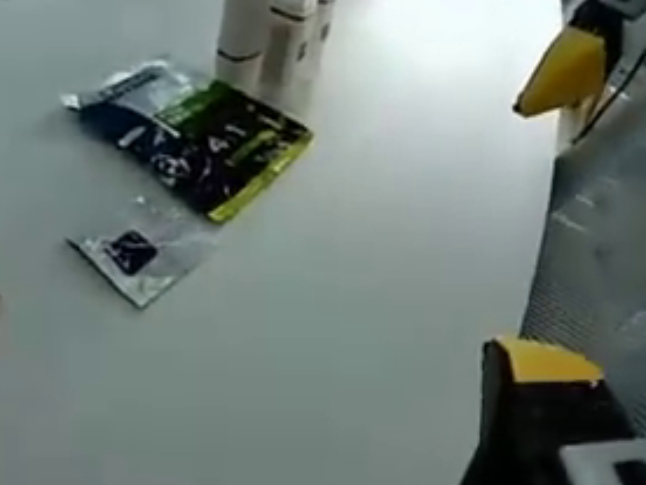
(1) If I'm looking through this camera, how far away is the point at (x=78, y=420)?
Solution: 7.6 inches
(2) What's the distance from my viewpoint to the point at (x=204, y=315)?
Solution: 9.8 inches
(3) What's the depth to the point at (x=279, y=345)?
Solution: 9.9 inches
